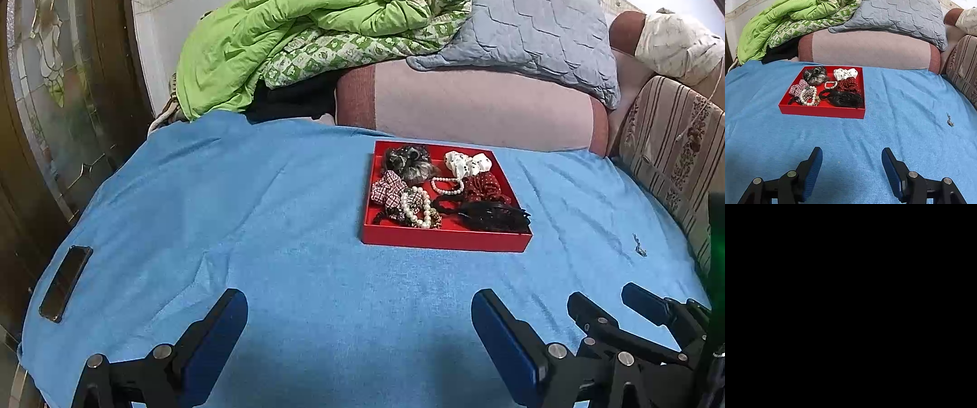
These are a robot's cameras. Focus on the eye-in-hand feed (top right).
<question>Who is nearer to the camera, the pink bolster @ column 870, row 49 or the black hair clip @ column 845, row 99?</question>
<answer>Between the pink bolster @ column 870, row 49 and the black hair clip @ column 845, row 99, the one that comes first in depth is the black hair clip.</answer>
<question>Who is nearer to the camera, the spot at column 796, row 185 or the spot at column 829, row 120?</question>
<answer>Between the spot at column 796, row 185 and the spot at column 829, row 120, the one that comes first in depth is the spot at column 796, row 185.</answer>
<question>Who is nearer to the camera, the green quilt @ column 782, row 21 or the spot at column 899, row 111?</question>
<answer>Between the green quilt @ column 782, row 21 and the spot at column 899, row 111, the one that comes first in depth is the spot at column 899, row 111.</answer>
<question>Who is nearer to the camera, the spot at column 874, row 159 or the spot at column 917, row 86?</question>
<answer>Between the spot at column 874, row 159 and the spot at column 917, row 86, the one that comes first in depth is the spot at column 874, row 159.</answer>
